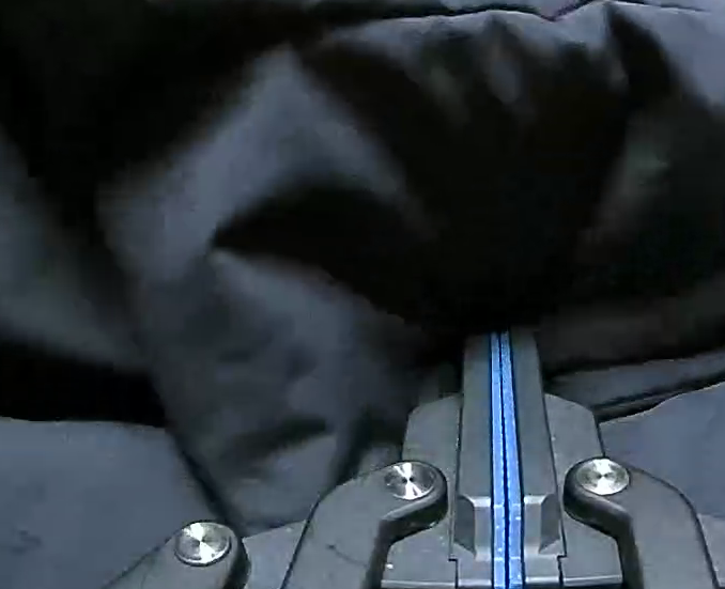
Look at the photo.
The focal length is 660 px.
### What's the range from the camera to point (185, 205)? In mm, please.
101 mm

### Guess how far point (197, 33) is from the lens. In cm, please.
9.5 cm

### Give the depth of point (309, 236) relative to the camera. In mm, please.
107 mm

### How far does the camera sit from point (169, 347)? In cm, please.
10.4 cm

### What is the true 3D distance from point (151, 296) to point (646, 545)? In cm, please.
8.0 cm

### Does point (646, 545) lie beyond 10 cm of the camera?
no

